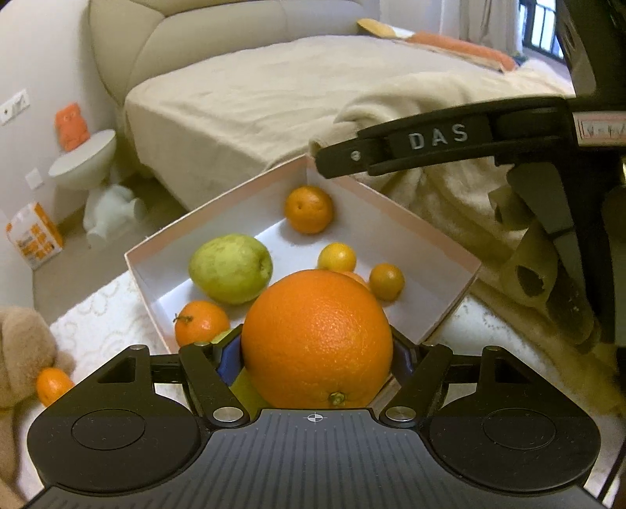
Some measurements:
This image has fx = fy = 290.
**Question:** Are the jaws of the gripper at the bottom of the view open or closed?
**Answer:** The gripper's jaws are open.

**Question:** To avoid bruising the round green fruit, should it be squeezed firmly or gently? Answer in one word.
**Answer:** Gently

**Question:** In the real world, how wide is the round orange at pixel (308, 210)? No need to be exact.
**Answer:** 5cm

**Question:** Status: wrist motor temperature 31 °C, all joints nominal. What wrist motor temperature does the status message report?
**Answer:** The wrist motor temperature is 31 °C.

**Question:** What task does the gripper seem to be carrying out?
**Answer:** It seems to be picking up or placing fruit at a shallow box.

